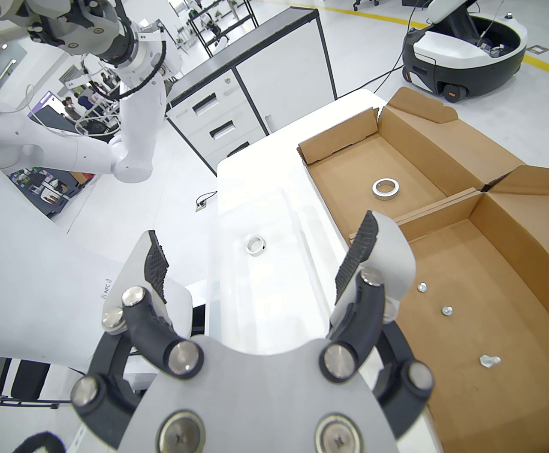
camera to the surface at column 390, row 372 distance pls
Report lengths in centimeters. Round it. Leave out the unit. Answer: 6
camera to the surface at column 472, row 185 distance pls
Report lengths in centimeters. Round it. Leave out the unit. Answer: 31
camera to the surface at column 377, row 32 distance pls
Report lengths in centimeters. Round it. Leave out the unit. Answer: 238
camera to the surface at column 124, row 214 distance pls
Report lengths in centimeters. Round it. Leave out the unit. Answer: 257
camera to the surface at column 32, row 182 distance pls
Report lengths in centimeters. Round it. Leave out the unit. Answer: 330
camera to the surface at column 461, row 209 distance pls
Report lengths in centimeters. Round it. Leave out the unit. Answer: 31
